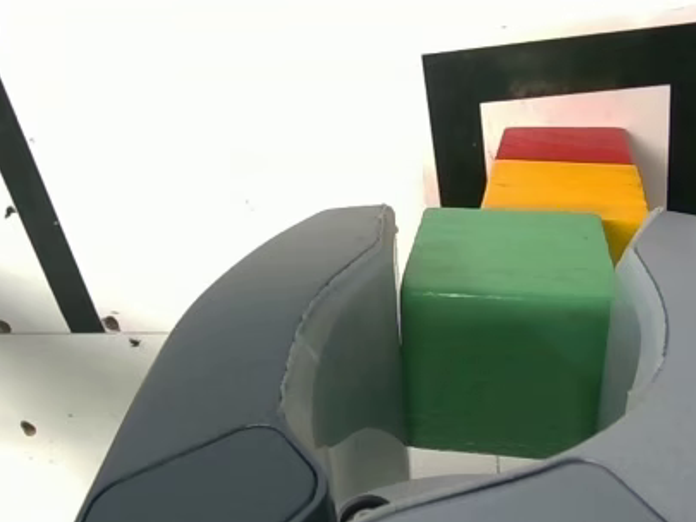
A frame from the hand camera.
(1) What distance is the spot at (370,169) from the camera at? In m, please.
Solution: Estimated at 0.251 metres.
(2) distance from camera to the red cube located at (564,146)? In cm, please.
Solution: Roughly 20.5 centimetres from the viewpoint.
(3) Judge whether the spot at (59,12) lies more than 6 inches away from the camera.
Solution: Yes.
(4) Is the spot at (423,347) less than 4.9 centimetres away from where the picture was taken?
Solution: No.
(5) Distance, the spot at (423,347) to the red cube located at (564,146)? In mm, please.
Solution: ~116 millimetres
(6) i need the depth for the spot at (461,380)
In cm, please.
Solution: 11.7 centimetres from the camera.
